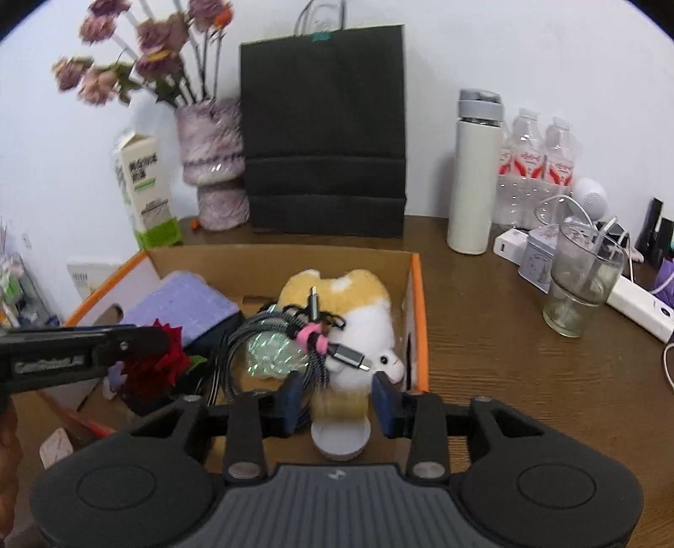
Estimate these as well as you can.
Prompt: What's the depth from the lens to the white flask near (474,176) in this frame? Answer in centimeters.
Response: 35.9

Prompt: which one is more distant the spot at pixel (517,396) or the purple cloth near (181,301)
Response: purple cloth near (181,301)

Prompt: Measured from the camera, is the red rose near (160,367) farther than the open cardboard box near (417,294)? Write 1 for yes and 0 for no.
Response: 0

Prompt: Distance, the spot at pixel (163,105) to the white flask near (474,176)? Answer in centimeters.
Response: 63.1

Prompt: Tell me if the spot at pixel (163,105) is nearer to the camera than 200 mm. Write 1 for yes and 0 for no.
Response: 0

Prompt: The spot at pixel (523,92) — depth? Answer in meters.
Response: 0.366

